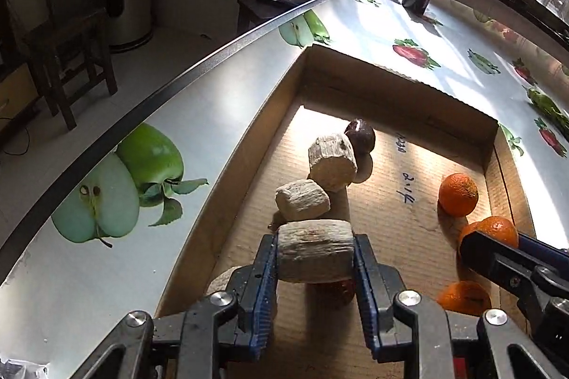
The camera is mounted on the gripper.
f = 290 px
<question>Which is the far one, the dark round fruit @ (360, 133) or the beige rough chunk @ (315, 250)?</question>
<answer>The dark round fruit.</answer>
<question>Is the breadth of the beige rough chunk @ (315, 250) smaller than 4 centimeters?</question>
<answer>Yes.</answer>
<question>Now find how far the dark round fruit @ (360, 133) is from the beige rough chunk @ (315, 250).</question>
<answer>0.116 meters.</answer>
